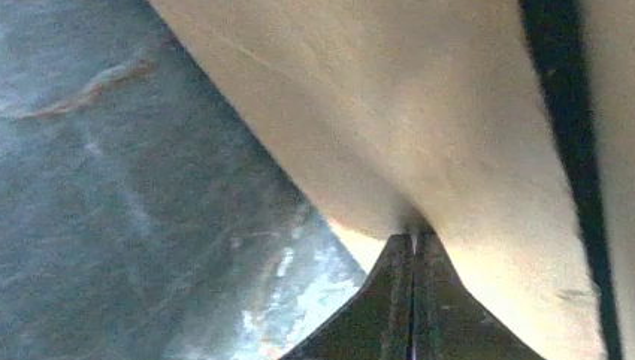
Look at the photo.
[request] Camera-to-surface at (x=191, y=14) range? Answer in inches. Number only.
[reply] 4.4
[request] Could you estimate how far the surface at (x=434, y=299) is from the camera? Answer in inches. Number only.
[reply] 4.0
[request] Give me the range from the camera to the surface at (x=18, y=103). Answer in inches. Number only.
[reply] 3.7
[request] Estimate how far from the lens the surface at (x=187, y=214) is. Answer in inches. Number only.
[reply] 4.8
[request] From this vantage point, how far off is the surface at (x=48, y=182)? Answer in inches. Number only.
[reply] 3.9
